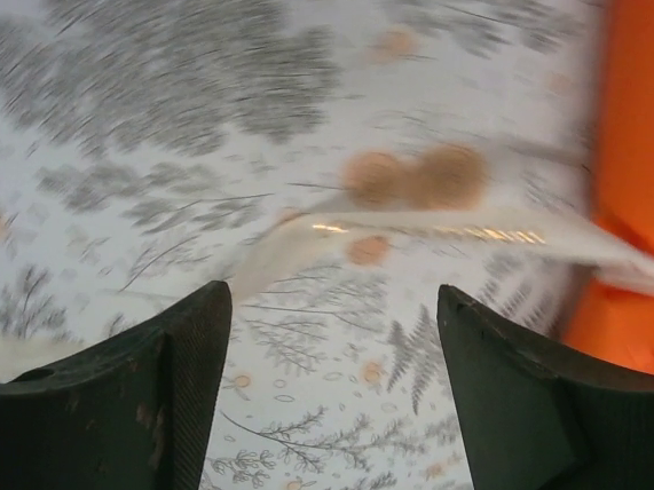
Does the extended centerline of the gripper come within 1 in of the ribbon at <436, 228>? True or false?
False

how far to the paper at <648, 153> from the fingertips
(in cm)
16.9 cm, roughly.

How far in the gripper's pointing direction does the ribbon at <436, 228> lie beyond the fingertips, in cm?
Something like 8.6 cm.

